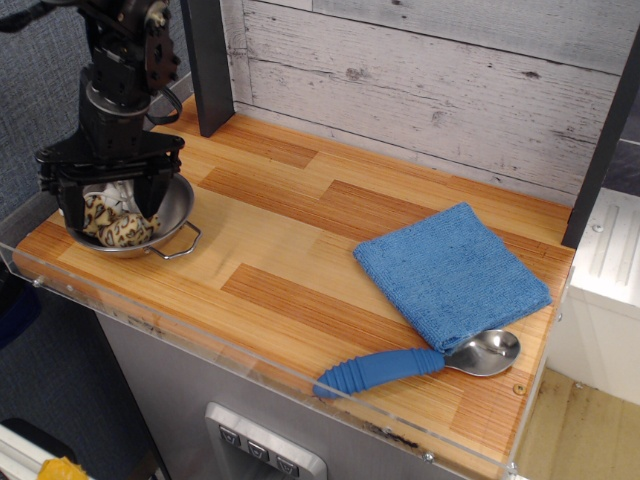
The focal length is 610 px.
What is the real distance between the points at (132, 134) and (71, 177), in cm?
5.1
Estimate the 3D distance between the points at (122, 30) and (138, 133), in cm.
9.5
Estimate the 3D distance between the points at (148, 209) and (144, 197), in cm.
1.0
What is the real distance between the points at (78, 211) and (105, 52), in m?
0.12
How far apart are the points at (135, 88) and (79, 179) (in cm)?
8.3
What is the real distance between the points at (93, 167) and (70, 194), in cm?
2.7
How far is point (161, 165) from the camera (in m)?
0.45
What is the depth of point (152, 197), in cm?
46.3
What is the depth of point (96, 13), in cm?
30.9
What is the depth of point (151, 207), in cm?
47.2
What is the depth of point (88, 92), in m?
0.39
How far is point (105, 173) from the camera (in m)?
0.43
